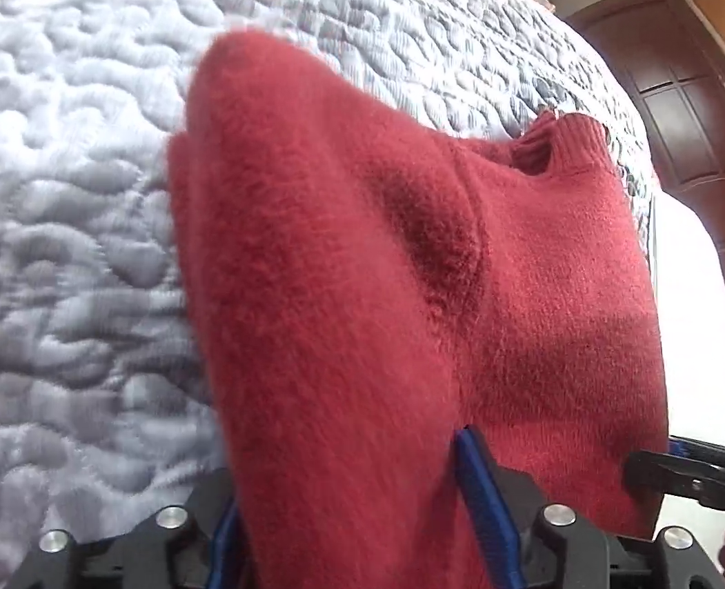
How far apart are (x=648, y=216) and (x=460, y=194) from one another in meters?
0.39

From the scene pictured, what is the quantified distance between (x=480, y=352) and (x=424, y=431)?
0.05 meters

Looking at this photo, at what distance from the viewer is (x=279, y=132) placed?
0.310ft

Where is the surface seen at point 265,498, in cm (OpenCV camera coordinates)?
(-1.9, 4.0, 7.4)

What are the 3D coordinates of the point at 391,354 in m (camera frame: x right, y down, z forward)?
(0.007, 0.014, 0.096)

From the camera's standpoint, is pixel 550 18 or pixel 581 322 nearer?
pixel 581 322

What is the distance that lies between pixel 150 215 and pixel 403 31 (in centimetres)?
17.9

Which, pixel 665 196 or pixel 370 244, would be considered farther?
pixel 665 196

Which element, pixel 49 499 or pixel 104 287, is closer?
pixel 49 499

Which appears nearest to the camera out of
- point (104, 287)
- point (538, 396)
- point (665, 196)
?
point (104, 287)

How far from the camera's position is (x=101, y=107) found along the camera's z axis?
131mm

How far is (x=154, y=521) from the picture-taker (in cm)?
6.7

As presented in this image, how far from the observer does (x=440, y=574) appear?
0.09 m

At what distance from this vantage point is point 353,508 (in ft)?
0.25

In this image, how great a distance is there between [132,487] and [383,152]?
0.13m

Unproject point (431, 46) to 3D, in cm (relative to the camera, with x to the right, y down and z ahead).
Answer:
(4.1, -15.2, 22.4)

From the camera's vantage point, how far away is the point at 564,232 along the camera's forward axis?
177 millimetres

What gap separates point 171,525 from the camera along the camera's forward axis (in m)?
0.07

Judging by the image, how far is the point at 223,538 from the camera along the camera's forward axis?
69mm

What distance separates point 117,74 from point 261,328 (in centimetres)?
13.8

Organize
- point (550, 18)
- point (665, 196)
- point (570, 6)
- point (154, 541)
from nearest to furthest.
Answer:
1. point (154, 541)
2. point (550, 18)
3. point (665, 196)
4. point (570, 6)

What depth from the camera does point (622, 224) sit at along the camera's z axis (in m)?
0.20

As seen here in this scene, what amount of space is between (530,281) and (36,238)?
180 mm
